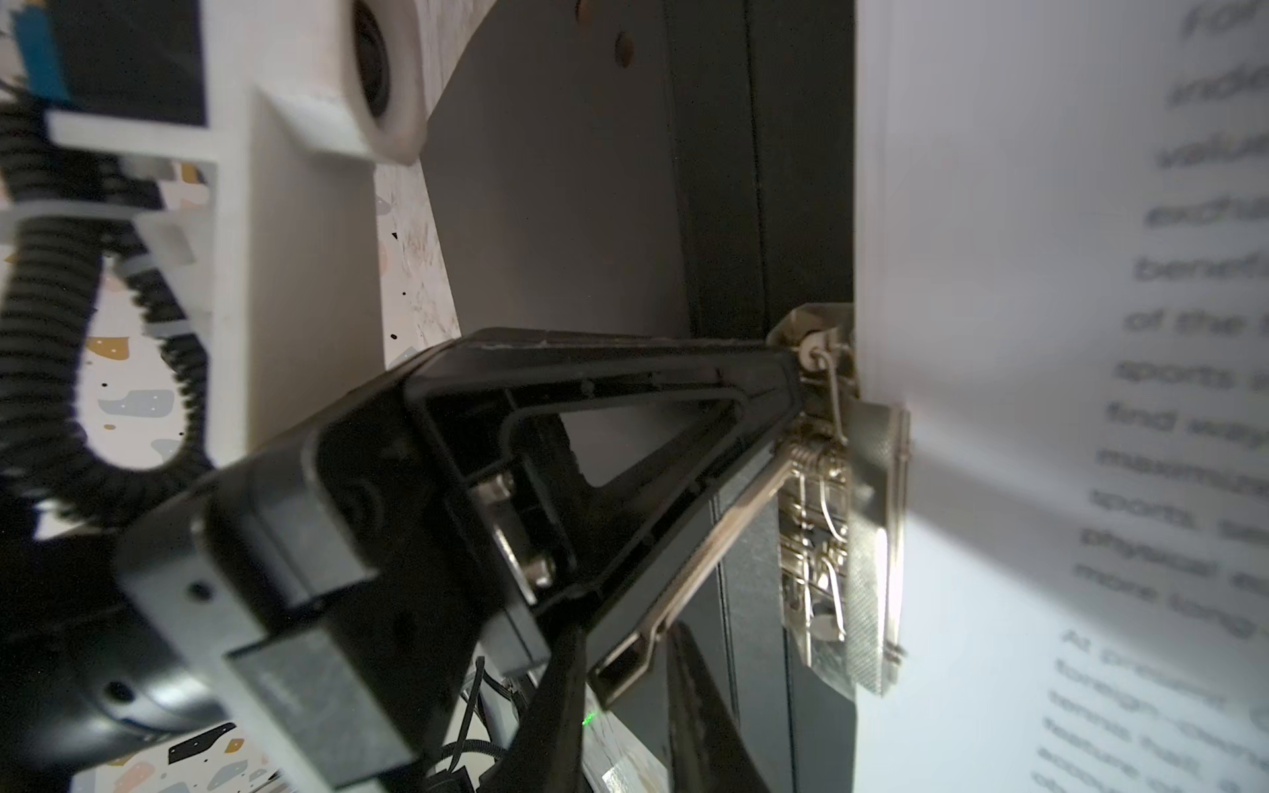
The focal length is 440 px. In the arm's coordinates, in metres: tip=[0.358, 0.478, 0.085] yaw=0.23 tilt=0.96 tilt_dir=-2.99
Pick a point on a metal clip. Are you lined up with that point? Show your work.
Metal clip: at (864, 549)
Going straight down, the gripper lands at: (620, 645)
Gap right in the picture ≈ 0.021 m
Gap up in the picture ≈ 0.012 m
Picture right, in the arm's axes = (cos(yaw), sin(yaw)) = (cos(0.23), sin(0.23)) = (0.974, 0.228)
Picture up, in the arm's axes = (-sin(yaw), cos(yaw)) = (-0.228, 0.974)
Move = gap right · picture right + gap up · picture up = 0.021 · (0.974, 0.228) + 0.012 · (-0.228, 0.974) = (0.018, 0.016) m
Target = tip + move = (0.358, 0.478) + (0.018, 0.016) = (0.376, 0.494) m
Distance to move = √(0.018² + 0.016²) = 0.024 m
Lined up (within 0.02 m)? 0.024 ≥ 0.02, so no
